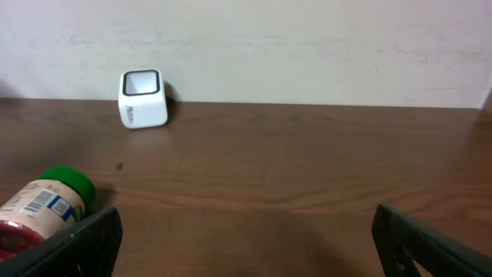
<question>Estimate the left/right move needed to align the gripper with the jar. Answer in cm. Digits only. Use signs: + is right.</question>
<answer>-19.7</answer>
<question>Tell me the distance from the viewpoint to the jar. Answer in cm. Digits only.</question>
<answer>25.3</answer>
